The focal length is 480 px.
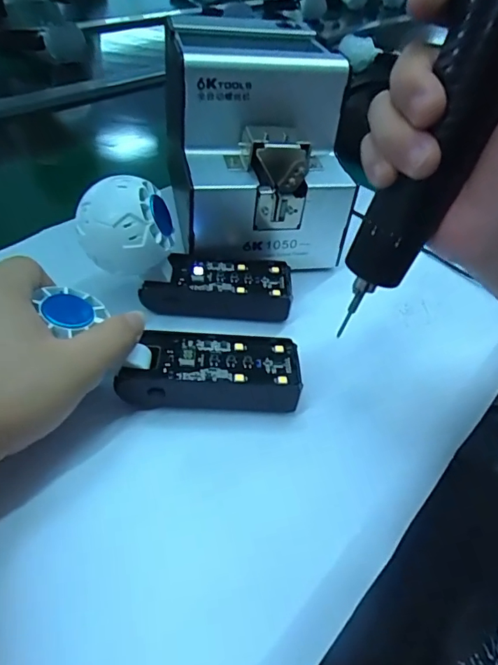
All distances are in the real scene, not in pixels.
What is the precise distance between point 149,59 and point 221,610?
1372 mm

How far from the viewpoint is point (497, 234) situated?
22.4 cm

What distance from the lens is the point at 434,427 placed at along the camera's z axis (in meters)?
0.298

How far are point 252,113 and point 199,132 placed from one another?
0.041 metres

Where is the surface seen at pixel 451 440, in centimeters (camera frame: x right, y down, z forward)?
(12.6, 6.7, 30.0)

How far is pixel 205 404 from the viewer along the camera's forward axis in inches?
11.30

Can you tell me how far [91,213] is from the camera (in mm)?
297

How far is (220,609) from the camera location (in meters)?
0.223

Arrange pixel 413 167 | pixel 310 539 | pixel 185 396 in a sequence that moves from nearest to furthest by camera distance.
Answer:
1. pixel 413 167
2. pixel 310 539
3. pixel 185 396

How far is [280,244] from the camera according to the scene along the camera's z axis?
376 mm

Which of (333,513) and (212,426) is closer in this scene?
(333,513)

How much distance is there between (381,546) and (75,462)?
0.168m

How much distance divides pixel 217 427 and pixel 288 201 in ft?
0.560

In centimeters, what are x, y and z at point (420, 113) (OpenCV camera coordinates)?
(7.3, -9.4, 20.6)

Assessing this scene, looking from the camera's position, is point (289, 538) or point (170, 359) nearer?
point (289, 538)

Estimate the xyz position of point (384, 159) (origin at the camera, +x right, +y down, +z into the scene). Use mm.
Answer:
(63, -80, 223)

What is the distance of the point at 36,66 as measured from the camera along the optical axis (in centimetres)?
88.7

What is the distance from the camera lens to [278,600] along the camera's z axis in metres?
0.226

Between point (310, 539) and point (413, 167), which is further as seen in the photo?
point (310, 539)

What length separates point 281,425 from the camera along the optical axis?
0.952 ft

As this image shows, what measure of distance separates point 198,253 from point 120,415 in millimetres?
143

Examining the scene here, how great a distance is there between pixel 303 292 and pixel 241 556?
21.0 cm

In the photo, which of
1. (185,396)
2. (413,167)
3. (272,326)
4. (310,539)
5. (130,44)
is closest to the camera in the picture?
(413,167)
